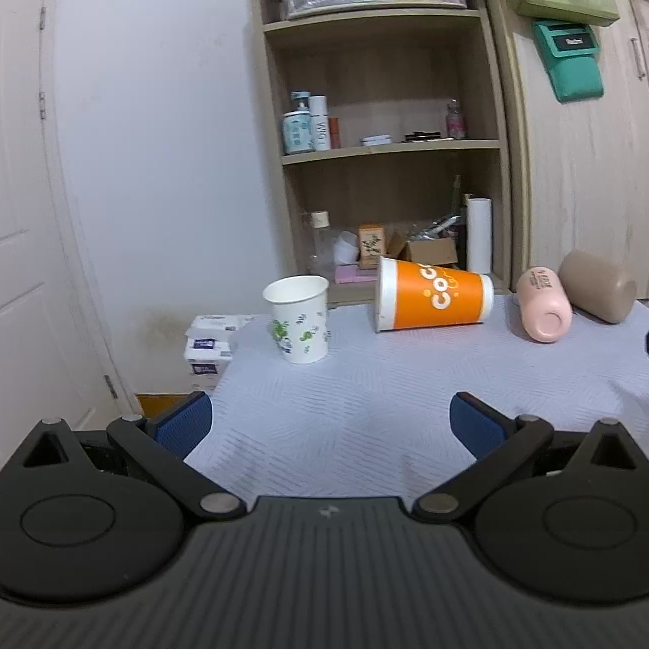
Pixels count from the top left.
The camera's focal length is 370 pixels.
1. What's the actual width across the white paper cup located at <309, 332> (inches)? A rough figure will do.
It measures about 2 in.
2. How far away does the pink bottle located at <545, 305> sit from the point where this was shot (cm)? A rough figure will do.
The camera is 35 cm from the pink bottle located at <545, 305>.
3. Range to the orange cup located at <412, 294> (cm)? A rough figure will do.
Around 40 cm.
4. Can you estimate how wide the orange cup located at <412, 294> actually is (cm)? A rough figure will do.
About 7 cm, judging by the image.
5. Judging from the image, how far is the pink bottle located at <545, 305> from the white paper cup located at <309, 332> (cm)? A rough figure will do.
It comes to 26 cm.
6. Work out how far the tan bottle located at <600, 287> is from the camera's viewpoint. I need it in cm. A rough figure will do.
About 37 cm.
